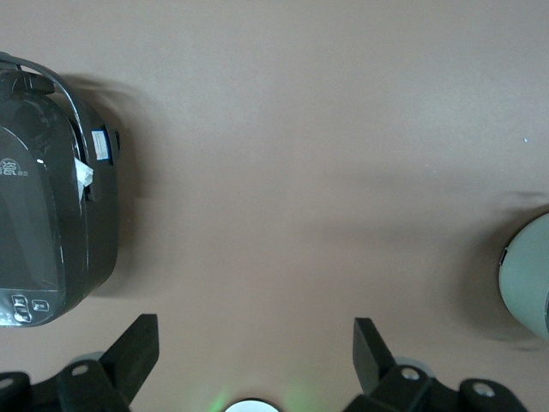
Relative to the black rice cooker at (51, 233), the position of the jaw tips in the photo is lower.
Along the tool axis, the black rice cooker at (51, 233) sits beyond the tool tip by 11.4 in.
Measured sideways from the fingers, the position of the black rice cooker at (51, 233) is 11.8 in left.
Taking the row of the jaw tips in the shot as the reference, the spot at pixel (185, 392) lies below it.
